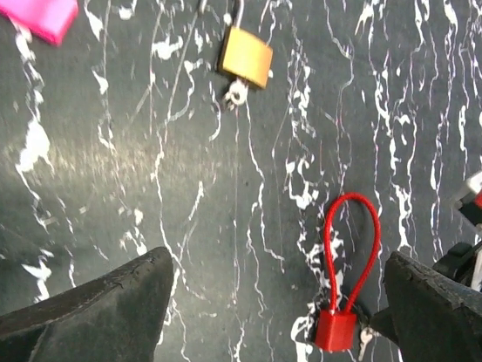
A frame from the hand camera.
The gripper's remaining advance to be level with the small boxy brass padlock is 0.17 meters.
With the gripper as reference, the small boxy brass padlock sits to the left.
